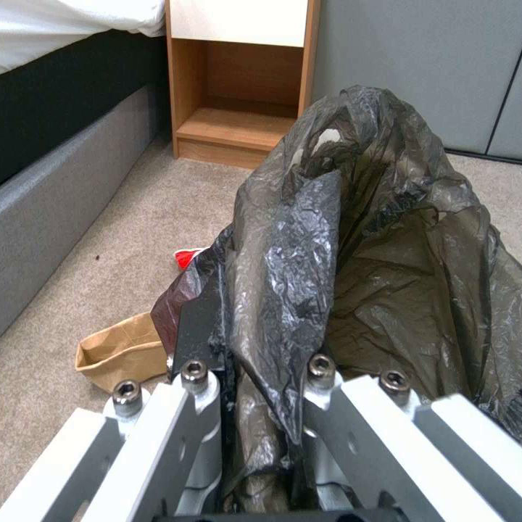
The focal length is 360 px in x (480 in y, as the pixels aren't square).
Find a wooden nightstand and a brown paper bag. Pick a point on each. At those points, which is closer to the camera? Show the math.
Wooden nightstand: pixel (241, 56), depth ≈ 123.4 cm
Brown paper bag: pixel (127, 350), depth ≈ 55.1 cm
Compare the depths: 55.1 < 123.4
Answer: brown paper bag
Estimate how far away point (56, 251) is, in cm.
78.7
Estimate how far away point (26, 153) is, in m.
0.66
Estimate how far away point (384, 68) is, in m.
1.07
